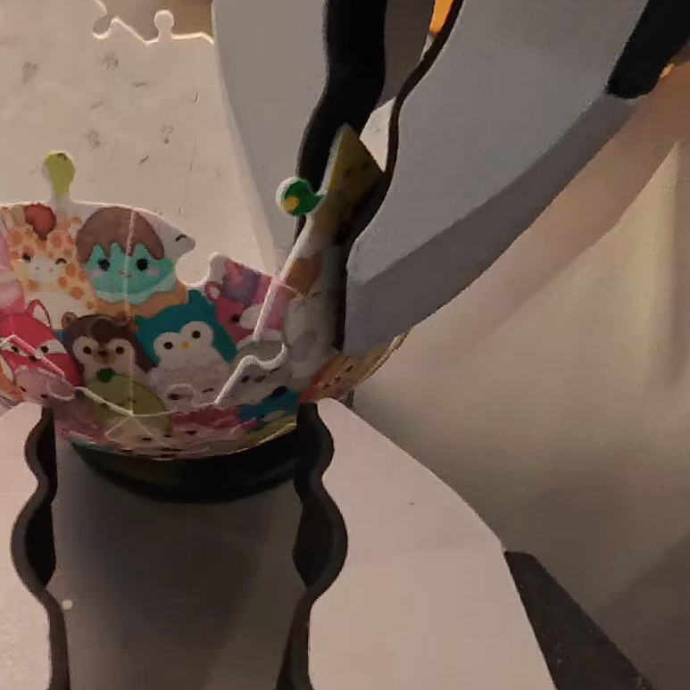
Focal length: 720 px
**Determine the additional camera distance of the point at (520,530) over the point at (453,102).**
About 8.5 centimeters

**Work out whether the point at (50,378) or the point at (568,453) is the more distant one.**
The point at (568,453)

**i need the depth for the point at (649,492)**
About 20.5 centimeters

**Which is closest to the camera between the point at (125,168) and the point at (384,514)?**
The point at (384,514)

